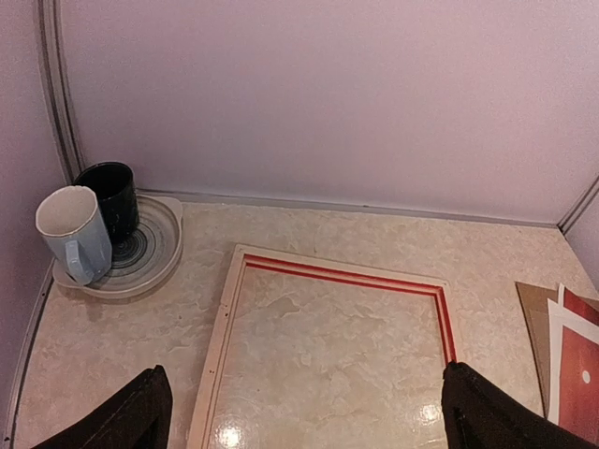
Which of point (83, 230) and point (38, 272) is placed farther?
point (38, 272)

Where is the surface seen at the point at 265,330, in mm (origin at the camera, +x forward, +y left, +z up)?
(399, 44, -132)

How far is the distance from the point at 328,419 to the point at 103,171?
1.448 ft

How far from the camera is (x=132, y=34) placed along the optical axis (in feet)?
1.167

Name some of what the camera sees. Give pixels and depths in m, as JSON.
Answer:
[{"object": "black mug", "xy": [115, 200], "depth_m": 0.379}, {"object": "pale blue mug", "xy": [70, 235], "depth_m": 0.294}, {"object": "plate", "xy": [160, 253], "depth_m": 0.434}]

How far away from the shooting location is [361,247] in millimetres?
531

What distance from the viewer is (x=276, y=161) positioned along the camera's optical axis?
541 millimetres

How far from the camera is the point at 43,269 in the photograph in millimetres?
384

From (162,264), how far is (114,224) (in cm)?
8.7

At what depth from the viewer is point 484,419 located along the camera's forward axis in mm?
65

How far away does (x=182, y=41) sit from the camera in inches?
14.86

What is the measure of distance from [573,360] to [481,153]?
1.422 feet

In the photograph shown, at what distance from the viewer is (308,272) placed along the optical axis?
46.9 cm

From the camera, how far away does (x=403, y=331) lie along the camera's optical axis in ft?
1.416

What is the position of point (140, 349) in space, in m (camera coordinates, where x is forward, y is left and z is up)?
(0.343, 0.190, -0.148)

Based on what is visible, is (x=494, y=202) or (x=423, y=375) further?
(x=494, y=202)

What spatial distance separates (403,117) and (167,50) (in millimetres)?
372

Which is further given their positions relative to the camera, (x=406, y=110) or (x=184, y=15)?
(x=406, y=110)
